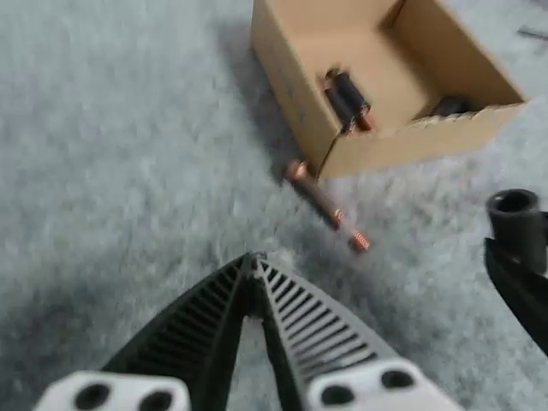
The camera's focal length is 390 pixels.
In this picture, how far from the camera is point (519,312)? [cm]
14.4 cm.
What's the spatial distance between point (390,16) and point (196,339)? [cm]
37.2 cm.
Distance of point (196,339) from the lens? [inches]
3.5 in.
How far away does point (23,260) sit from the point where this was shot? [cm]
21.4 cm.
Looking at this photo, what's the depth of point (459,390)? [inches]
8.3 in.
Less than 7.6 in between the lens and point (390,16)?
No.
